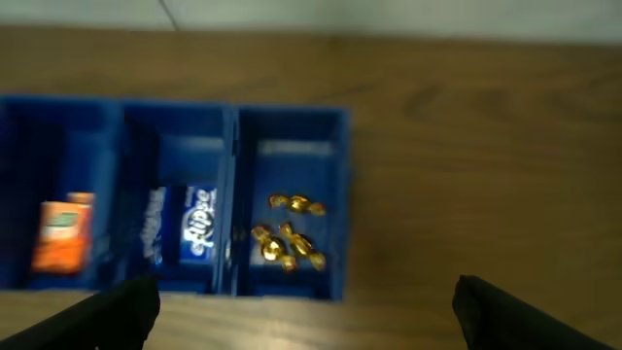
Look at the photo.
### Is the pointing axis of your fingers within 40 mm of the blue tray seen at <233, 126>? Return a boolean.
false

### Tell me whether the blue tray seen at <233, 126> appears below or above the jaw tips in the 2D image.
above

